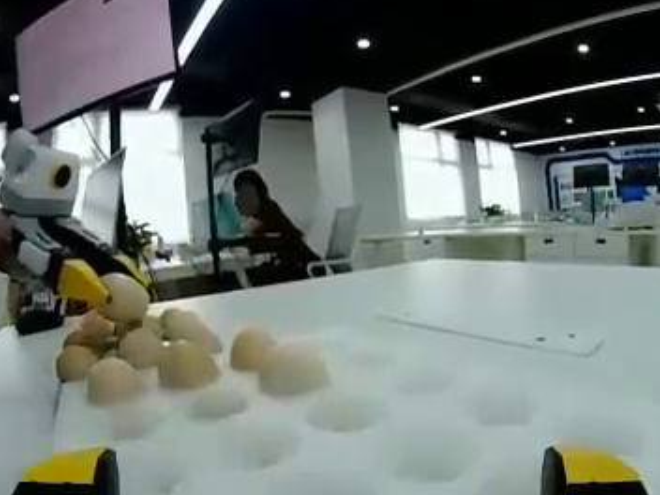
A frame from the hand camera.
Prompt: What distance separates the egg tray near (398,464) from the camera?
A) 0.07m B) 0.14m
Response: B) 0.14m

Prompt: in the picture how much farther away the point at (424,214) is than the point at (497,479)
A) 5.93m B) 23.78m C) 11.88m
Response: A) 5.93m

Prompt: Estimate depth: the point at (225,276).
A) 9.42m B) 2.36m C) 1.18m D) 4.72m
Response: B) 2.36m

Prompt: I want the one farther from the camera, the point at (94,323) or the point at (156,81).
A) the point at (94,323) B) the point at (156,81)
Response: B) the point at (156,81)

